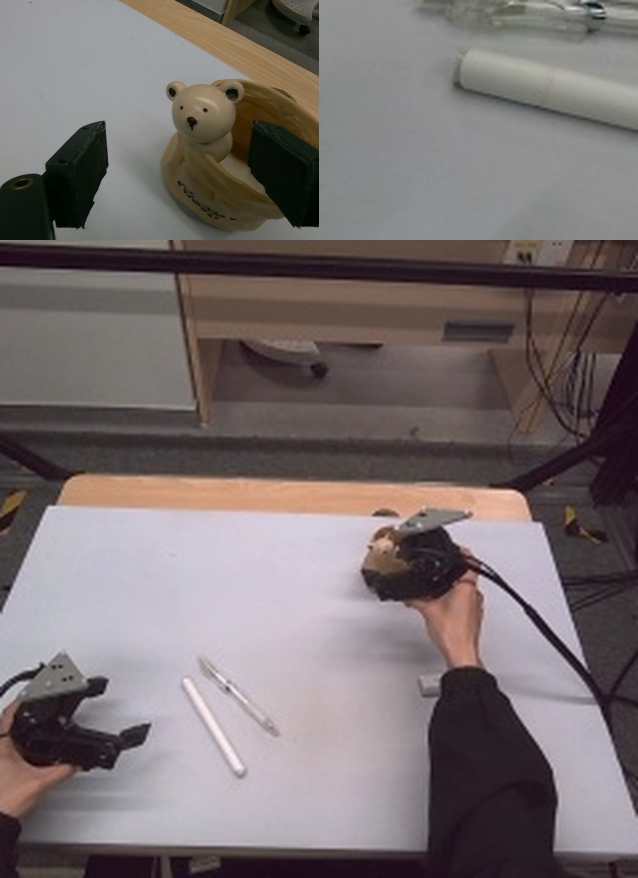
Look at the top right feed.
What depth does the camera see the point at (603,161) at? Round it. Approximately 6 inches.
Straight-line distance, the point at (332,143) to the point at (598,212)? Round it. Approximately 3 inches.
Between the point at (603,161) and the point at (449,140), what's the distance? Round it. Approximately 2 inches.
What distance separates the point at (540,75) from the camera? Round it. Approximately 6 inches.
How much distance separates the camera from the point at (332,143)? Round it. Approximately 6 inches.
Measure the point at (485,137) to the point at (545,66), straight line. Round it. Approximately 1 inch.
